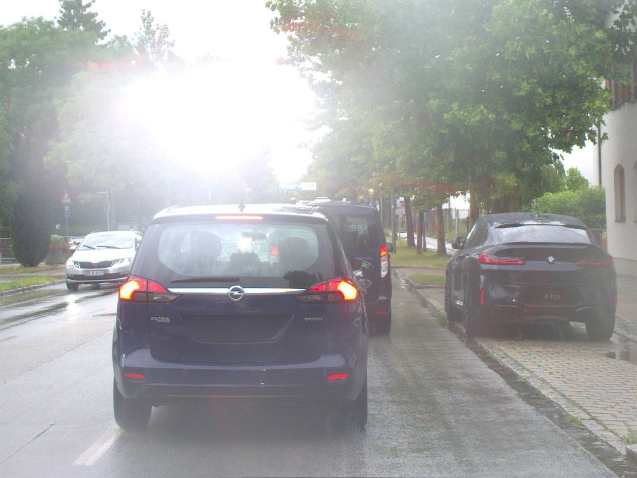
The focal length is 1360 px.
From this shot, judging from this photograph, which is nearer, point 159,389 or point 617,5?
point 159,389

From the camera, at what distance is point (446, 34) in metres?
29.6

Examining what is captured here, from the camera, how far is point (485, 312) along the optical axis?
56.5 ft

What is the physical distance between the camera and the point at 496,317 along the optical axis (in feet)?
56.0

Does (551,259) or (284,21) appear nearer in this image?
(551,259)

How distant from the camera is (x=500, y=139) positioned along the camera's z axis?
28.9 m

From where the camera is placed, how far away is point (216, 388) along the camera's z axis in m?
8.90

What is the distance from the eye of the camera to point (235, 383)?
8904 mm

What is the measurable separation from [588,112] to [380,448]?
20.4 meters

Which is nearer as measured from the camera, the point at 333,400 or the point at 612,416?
the point at 333,400

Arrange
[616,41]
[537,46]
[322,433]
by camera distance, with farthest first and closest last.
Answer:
1. [616,41]
2. [537,46]
3. [322,433]

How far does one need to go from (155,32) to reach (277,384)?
163 feet

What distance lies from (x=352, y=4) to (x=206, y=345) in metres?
21.4

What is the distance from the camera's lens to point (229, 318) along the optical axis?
29.6 feet

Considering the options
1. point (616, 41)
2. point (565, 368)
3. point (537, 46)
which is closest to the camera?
point (565, 368)

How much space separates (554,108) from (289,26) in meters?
6.17

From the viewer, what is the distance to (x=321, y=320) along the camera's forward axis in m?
9.02

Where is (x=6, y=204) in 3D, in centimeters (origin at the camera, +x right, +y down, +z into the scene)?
(-1129, -122, 4937)

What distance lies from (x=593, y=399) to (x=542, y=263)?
17.3 ft

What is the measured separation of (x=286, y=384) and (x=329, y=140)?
39.1 metres

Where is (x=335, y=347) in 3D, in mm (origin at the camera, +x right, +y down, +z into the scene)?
(111, 706, 8956)

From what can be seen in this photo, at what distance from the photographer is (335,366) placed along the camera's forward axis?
899 centimetres

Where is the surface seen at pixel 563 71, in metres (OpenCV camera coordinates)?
(5.15, -3.48, 28.60)
